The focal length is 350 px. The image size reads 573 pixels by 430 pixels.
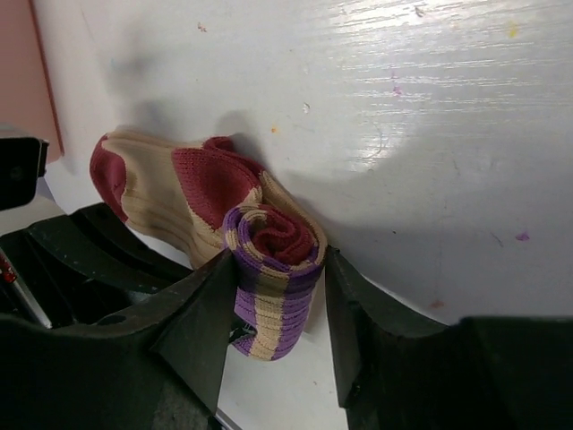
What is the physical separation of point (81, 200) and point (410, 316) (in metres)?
0.46

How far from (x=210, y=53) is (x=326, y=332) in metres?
0.15

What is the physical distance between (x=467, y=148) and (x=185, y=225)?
0.523 feet

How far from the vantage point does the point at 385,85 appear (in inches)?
4.19

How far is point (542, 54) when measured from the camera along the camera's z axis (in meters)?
0.08

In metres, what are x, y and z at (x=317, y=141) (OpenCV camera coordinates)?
(0.009, -0.027, 0.134)

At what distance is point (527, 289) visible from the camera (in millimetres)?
102

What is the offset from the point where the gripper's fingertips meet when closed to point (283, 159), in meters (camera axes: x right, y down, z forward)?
(0.001, -0.041, 0.002)

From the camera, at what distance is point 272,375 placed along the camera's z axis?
253 millimetres

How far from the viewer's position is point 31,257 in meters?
0.17

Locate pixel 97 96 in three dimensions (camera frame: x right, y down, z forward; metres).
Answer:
(-0.148, -0.088, 0.263)

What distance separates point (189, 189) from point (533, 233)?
0.14 metres

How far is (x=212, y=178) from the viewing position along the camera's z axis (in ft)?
0.54

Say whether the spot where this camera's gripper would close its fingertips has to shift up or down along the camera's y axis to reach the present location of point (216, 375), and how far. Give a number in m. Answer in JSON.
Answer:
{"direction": "down", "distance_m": 0.031}

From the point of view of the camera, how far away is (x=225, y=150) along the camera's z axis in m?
0.16

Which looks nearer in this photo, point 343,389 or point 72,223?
point 343,389

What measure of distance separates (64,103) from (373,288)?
34.9cm

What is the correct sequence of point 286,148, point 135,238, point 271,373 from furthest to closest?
point 271,373 → point 135,238 → point 286,148

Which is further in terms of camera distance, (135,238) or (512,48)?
(135,238)

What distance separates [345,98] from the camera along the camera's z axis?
118mm

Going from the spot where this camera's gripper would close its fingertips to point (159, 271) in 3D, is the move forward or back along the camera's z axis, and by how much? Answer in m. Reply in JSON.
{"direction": "forward", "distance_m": 0.041}

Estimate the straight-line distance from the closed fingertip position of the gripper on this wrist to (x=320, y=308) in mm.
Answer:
46

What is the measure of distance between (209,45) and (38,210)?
0.14 m

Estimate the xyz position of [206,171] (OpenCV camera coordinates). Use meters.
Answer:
(-0.040, -0.019, 0.162)

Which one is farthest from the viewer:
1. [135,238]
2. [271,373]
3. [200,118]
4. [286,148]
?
[271,373]

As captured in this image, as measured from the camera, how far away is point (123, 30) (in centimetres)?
19.8
